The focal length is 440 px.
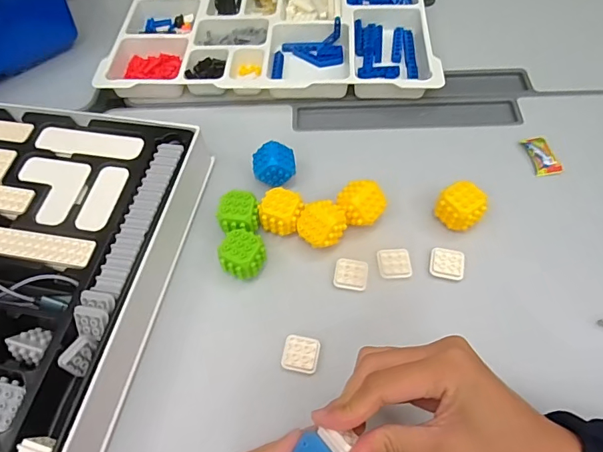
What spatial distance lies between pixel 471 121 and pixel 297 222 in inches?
9.66

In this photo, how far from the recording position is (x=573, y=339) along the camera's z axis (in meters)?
0.355

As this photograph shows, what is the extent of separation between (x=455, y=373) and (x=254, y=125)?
33.7 cm

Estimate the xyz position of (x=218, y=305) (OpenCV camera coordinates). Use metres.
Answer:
(-0.072, 0.069, 0.373)

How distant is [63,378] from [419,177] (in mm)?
359

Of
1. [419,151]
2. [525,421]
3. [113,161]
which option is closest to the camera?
[525,421]

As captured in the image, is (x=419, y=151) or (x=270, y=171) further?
(x=419, y=151)

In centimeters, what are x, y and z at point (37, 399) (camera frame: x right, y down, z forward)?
(-18.2, 12.0, 29.1)

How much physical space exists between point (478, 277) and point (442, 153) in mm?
143

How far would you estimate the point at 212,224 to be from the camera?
410 millimetres

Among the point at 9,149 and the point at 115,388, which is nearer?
the point at 115,388

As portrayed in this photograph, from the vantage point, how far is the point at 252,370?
34.6cm

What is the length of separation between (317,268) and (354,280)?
0.036 m

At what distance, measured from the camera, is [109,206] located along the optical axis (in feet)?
1.227

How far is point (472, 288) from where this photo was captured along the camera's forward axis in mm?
378

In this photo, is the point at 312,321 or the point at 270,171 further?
the point at 270,171

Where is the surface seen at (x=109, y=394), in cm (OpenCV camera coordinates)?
(-14.4, 12.7, 31.9)

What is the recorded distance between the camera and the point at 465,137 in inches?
18.51

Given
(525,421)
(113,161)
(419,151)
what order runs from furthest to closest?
(419,151), (113,161), (525,421)

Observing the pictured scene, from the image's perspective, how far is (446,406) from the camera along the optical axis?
236 mm

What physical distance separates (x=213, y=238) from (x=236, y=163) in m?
0.094

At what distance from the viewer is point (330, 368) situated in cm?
34.7

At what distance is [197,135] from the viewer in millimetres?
411
